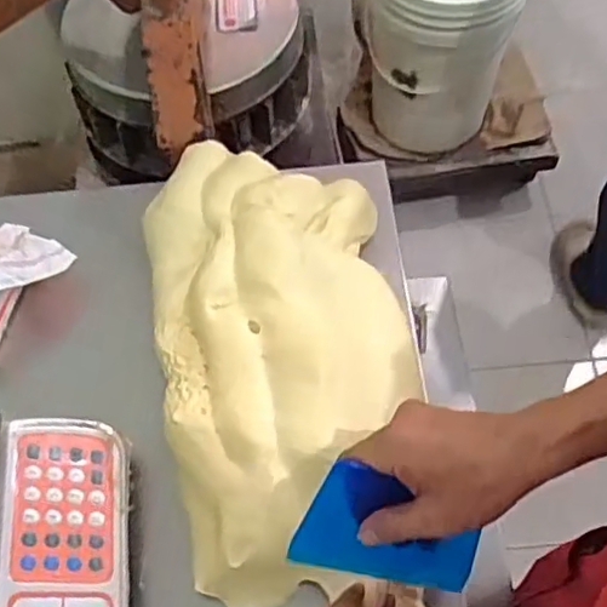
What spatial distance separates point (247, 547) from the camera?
0.565m

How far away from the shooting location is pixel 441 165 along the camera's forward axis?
1.785 metres

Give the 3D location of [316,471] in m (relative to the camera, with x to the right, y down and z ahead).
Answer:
(0.011, 0.138, 0.584)

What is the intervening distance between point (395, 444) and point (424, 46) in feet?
3.973

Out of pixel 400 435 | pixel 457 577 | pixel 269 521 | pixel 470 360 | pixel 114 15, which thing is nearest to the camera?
pixel 400 435

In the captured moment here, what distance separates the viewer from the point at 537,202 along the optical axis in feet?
5.885

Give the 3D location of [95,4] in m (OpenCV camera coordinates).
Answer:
(-0.237, -0.333, 0.880)

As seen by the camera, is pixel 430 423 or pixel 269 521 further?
pixel 269 521

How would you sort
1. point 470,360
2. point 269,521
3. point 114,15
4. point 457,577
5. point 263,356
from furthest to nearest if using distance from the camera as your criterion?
1. point 470,360
2. point 114,15
3. point 263,356
4. point 269,521
5. point 457,577

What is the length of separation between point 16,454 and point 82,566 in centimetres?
10.2

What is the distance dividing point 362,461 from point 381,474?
0.016m

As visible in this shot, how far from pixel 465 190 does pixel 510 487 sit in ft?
4.619

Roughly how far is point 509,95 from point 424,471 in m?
1.563

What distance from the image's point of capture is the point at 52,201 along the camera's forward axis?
78.9 cm

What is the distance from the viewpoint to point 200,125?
0.805 m

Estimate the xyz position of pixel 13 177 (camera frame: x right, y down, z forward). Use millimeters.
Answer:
(-680, -286, 1762)

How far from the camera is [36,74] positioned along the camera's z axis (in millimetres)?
1506

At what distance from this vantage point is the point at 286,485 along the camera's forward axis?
1.902 ft

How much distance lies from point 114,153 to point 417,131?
92.3cm

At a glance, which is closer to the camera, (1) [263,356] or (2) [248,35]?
(1) [263,356]

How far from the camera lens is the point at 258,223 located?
27.04 inches

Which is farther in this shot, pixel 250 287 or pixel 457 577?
pixel 250 287

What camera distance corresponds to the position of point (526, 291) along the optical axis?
5.748 feet
